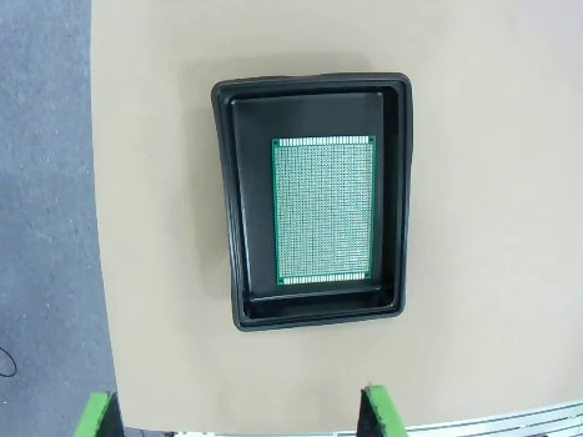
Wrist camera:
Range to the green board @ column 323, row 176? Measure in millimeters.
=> 338 millimeters
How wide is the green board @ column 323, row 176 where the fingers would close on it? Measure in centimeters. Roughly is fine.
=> 8 centimeters
